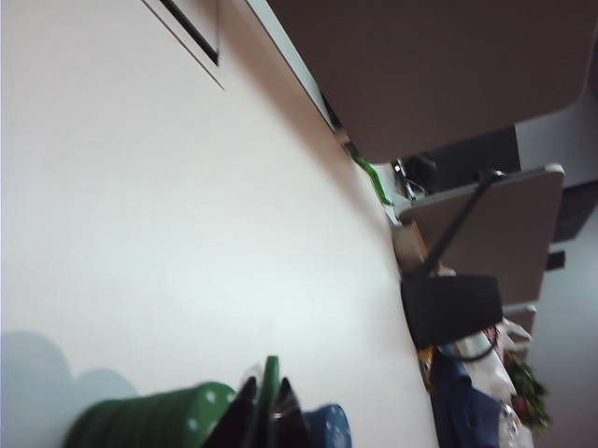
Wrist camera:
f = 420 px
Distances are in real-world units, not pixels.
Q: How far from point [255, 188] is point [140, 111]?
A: 12.3 centimeters or so.
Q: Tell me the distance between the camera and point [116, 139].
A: Looks like 20.9 centimeters.
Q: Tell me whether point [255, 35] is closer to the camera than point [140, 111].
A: No.
